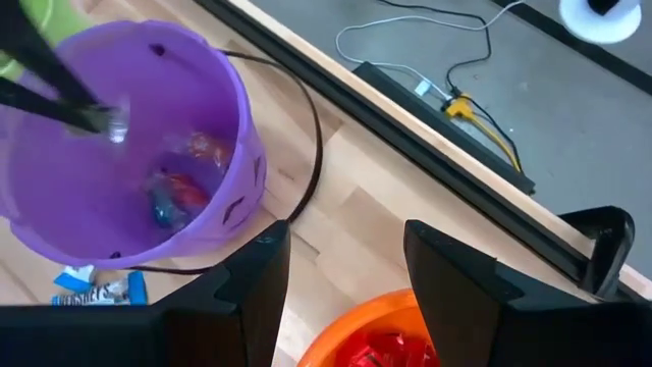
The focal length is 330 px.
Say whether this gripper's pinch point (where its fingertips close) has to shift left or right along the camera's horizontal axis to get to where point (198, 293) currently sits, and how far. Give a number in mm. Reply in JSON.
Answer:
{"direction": "left", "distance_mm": 34}

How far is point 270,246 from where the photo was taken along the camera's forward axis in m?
0.083

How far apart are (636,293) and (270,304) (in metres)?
0.339

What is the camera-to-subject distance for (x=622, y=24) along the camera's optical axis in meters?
1.255

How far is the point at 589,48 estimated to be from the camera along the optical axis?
1.273 meters

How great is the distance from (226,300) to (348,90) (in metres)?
0.310

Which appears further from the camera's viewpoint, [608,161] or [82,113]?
[608,161]

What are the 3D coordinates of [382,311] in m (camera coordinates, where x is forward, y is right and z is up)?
(0.176, 0.031, -0.069)

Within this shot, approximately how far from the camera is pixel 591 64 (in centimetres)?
125.5

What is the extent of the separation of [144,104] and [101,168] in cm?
7.0

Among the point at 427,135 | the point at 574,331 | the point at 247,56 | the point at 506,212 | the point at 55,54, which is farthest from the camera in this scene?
the point at 247,56

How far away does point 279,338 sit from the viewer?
30.0 centimetres

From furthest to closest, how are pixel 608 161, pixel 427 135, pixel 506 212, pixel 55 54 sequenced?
pixel 608 161
pixel 427 135
pixel 506 212
pixel 55 54

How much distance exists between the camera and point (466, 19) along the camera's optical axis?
1350 mm

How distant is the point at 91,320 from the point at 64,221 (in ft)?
0.856

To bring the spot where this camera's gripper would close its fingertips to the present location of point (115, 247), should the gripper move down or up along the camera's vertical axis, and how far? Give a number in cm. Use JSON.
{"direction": "down", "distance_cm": 3.1}

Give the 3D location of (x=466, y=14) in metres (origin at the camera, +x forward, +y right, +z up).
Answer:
(1.356, 0.585, 0.687)

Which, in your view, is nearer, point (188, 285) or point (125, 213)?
point (188, 285)

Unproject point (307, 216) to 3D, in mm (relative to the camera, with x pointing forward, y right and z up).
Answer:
(328, -17, -35)

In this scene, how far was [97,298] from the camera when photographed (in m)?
0.308

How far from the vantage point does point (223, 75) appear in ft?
0.820

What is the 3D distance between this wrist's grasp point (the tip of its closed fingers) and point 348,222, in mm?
216

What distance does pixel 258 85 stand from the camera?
0.371 meters

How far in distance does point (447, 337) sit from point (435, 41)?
57.19 inches

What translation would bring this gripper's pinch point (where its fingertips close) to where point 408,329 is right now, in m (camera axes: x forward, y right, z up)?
(0.132, 0.050, -0.090)

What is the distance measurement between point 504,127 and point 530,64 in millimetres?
296

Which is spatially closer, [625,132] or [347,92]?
[347,92]
